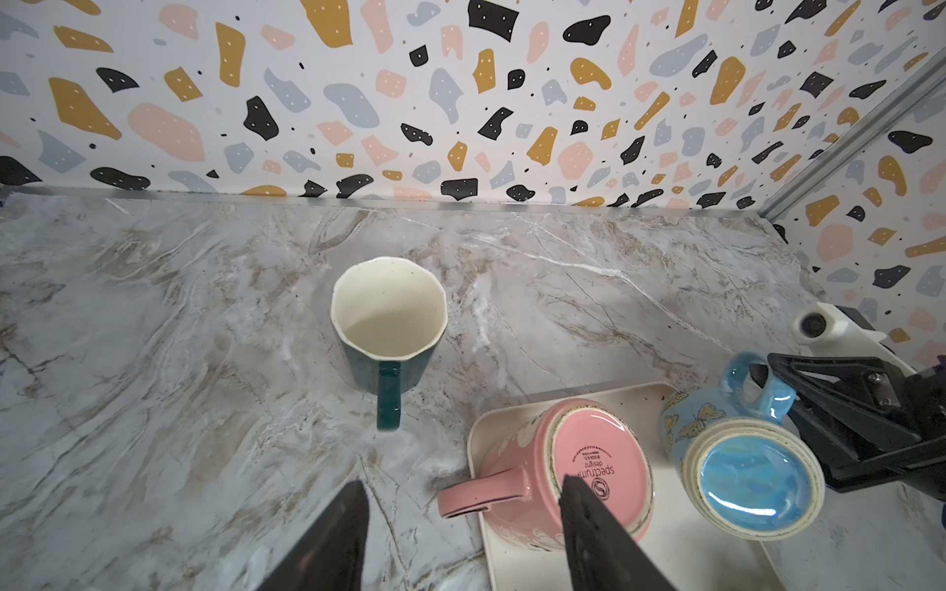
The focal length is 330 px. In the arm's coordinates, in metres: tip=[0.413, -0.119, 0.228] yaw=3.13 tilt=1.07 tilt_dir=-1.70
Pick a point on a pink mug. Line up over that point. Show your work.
Pink mug: pixel (578, 466)
Going straight down, the gripper lands at: (406, 535)
Gap right in the picture ≈ 0.096 m
Gap up in the picture ≈ 0.030 m
Picture right, in the arm's axes = (cos(yaw), sin(yaw)) = (cos(3.13), sin(3.13)) = (-1.000, 0.012)
Picture up, in the arm's axes = (-sin(yaw), cos(yaw)) = (-0.012, -1.000)
Move = gap right × picture right + gap up × picture up = 0.096 × (-1.000, 0.012) + 0.030 × (-0.012, -1.000) = (-0.096, -0.029) m
New position = tip + move = (0.413, -0.119) + (-0.096, -0.029) = (0.317, -0.148) m
Length of the move = √((-0.096)² + (-0.029)²) = 0.100 m
Lined up before the move (within 0.02 m)? 0.100 ≥ 0.02, so no
